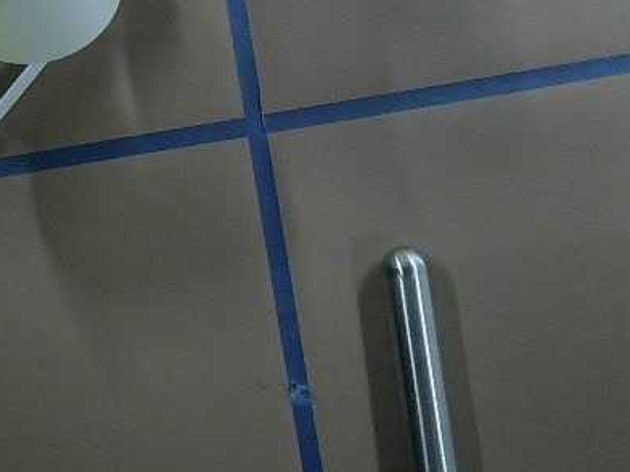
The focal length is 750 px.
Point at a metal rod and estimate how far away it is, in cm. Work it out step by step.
Location: (404, 265)
Edges: (407, 396), (445, 390)
Span in the image = √((445 - 407)² + (396 - 390)²) = 38 px
Physical span ≈ 1.8 cm
Distance = focal length · physical span / span in the image = 750 · 1.8 / 38 = 35.5 cm
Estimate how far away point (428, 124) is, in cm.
37.1
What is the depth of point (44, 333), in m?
0.373
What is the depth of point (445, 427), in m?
0.351
